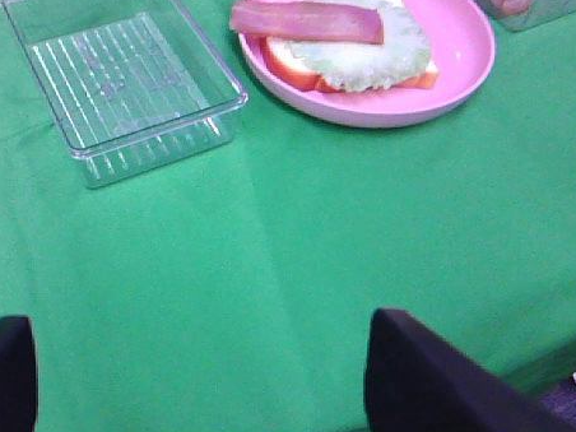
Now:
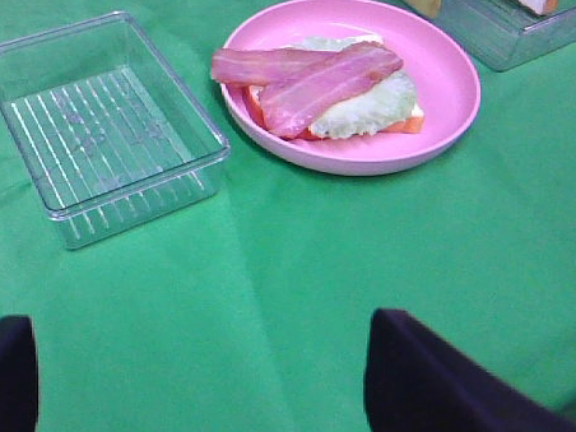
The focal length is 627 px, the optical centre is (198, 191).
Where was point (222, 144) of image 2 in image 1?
[239, 93]
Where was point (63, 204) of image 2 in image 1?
[83, 144]
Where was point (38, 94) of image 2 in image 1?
[60, 39]
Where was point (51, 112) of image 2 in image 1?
[72, 57]
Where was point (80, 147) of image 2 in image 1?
[101, 91]
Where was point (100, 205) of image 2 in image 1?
[119, 147]
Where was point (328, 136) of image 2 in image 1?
[343, 89]
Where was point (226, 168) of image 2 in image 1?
[242, 117]
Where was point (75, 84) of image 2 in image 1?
[96, 30]
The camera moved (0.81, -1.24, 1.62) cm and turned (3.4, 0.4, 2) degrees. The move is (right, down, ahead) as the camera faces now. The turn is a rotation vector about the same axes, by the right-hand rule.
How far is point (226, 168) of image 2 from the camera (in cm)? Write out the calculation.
In image 1: (242, 117)
Lens distortion: small
Corrected for the turn = (242, 117) rotated by (-3.4, -0.4, -2) degrees = (235, 153)
Shift in y = 153 - 168 = -15 px
Pixels from centre = 153 - 191 = -38 px
Depth = (focal length * move down - pixels from centre * move ahead) / shift = (627 * (-1.24) - (-38) * 1.62) / (-15) = (-777.48 - (-61.56)) / (-15) = -715.92 / (-15) = 47.7 cm
